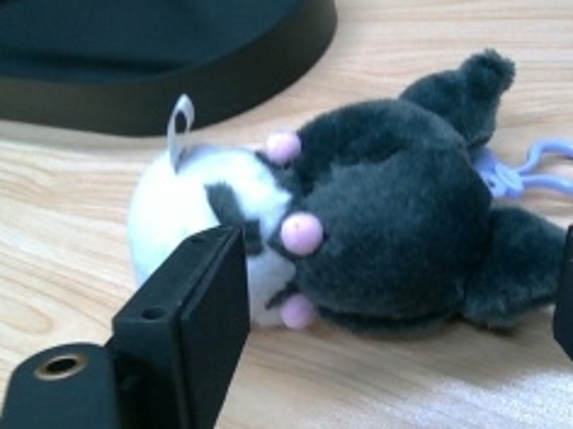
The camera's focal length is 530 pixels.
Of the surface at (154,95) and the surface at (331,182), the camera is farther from the surface at (154,95).
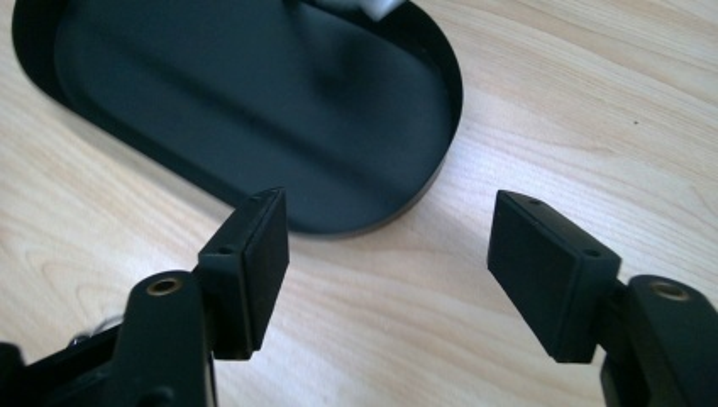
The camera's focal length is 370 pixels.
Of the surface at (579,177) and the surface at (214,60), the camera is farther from the surface at (214,60).
